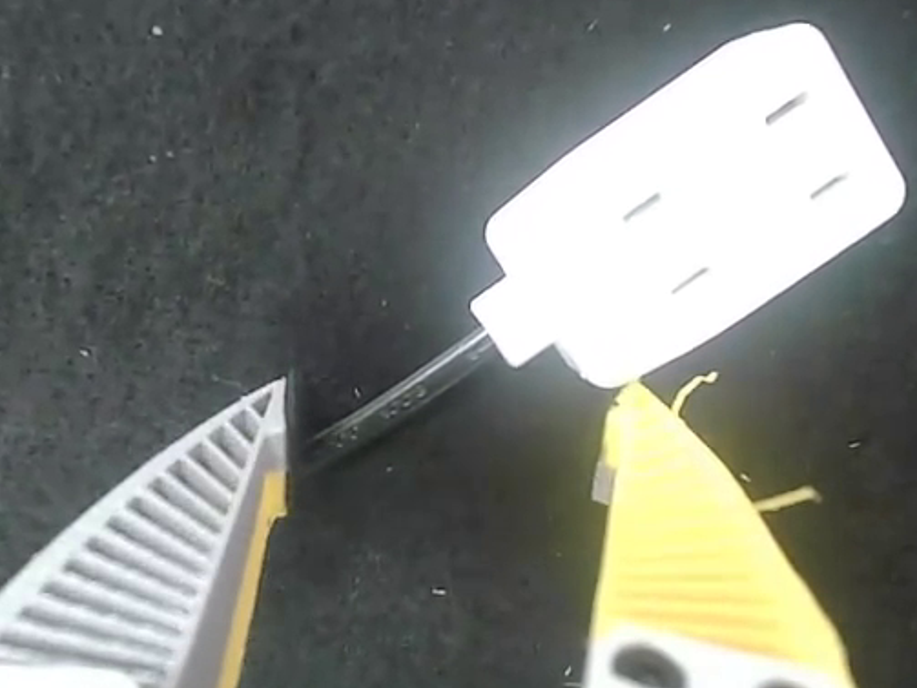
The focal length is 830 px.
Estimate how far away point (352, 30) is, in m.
0.122
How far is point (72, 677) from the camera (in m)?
0.071
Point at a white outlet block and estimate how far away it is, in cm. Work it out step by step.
Pixel: (722, 190)
Endpoints: (497, 341), (857, 98)
Span in pixels = √((857 − 497)² + (341 − 98)²) = 434 px
Actual span ≈ 5.4 cm
Distance from the camera = focal length × actual span ÷ span in pixels = 830 × 5.4 ÷ 434 = 10.3 cm
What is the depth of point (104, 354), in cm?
12.7
